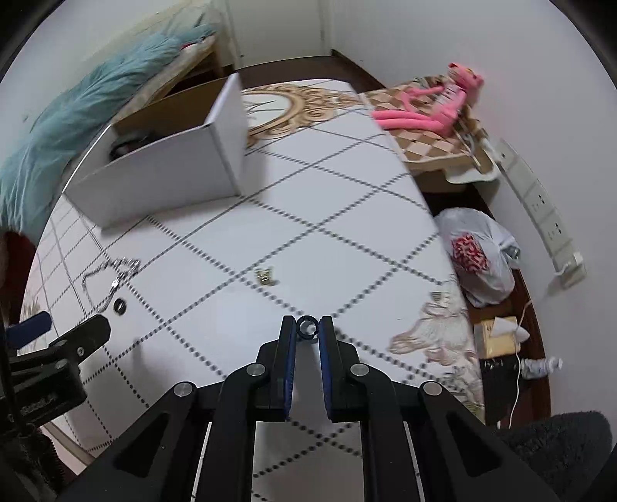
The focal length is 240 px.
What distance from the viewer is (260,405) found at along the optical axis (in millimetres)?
62

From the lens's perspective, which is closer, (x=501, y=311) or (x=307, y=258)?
(x=307, y=258)

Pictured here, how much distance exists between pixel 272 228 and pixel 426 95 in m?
0.821

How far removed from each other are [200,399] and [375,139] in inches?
9.70

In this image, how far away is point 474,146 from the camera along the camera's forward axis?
526 millimetres

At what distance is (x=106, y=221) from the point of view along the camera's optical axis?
18.1 centimetres

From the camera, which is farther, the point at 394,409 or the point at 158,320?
the point at 158,320

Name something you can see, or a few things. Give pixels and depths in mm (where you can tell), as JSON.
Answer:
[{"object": "chain", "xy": [115, 282]}, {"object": "box", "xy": [166, 174], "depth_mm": 152}, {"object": "small gold earring", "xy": [265, 276], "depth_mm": 152}, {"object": "loose ring", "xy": [120, 305]}, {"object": "pink plush toy", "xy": [436, 104], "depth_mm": 542}, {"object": "plastic bag", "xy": [478, 255], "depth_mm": 426}]

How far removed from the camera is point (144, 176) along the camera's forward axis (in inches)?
5.84

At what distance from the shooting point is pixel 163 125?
8.25 inches

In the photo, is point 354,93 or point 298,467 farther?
point 354,93

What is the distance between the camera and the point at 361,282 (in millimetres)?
145

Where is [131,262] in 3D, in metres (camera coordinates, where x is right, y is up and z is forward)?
(-0.153, 0.000, 0.167)

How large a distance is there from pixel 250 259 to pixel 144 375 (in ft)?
0.381

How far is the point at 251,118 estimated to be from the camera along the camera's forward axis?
250mm

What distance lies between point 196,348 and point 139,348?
5.2 centimetres

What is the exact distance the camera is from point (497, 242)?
0.440 meters

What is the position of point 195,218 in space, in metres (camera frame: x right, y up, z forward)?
(-0.092, 0.037, 0.181)
